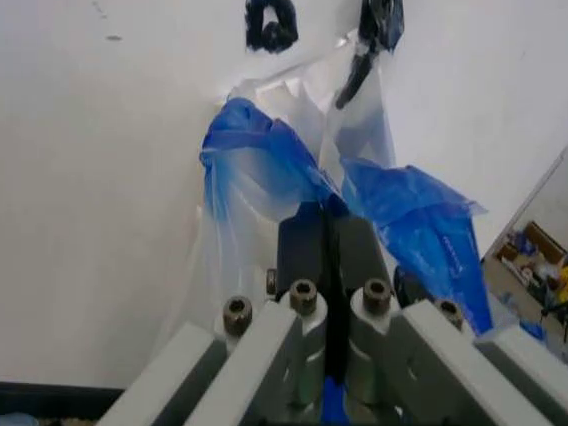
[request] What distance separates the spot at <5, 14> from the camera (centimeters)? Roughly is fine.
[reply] 28
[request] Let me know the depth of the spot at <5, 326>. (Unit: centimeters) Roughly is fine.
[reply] 41
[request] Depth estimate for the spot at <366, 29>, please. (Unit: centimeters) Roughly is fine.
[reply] 35
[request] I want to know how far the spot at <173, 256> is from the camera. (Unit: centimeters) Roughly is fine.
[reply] 43
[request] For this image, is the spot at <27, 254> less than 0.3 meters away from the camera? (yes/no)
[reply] no
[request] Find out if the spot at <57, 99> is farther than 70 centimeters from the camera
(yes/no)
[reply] no
